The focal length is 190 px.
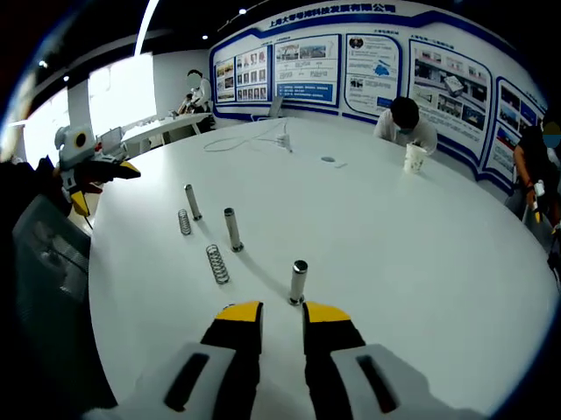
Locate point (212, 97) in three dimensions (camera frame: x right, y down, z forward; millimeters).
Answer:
(-1866, -3122, 3850)

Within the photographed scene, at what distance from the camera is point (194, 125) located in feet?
6.184

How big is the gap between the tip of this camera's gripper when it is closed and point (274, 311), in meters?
0.049

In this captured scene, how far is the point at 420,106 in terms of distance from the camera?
1250mm

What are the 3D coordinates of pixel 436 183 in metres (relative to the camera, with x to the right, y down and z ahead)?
(0.484, -0.104, 0.426)

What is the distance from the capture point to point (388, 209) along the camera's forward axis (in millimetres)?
301

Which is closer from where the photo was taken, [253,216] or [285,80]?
[253,216]

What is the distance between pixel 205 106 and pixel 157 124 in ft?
2.457

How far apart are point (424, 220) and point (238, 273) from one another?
0.335 metres

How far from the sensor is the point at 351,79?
1.628m

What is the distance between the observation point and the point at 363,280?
188 mm

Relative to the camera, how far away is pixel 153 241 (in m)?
0.228

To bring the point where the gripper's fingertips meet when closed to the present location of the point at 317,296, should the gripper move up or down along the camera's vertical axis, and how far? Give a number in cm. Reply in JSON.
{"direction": "down", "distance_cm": 2.1}

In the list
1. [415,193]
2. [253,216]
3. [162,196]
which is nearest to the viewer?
[253,216]

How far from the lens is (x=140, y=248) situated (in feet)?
0.702

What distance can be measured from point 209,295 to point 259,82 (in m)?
3.455

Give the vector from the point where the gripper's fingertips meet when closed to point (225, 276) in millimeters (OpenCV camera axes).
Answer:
(-69, 5, 66)

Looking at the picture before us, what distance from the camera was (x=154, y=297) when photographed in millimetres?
158

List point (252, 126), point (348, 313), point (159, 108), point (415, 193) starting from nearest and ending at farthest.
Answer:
point (348, 313) < point (415, 193) < point (252, 126) < point (159, 108)

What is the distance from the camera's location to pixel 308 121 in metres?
1.068

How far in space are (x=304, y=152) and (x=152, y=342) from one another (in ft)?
1.813

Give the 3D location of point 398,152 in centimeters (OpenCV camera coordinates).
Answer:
(48.8, -27.1, 64.2)

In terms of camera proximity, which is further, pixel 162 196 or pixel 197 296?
pixel 162 196

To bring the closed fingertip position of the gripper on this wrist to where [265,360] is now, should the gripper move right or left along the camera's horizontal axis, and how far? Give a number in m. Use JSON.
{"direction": "left", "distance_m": 0.020}

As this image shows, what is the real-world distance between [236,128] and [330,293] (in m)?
0.929

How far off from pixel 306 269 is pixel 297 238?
109 mm
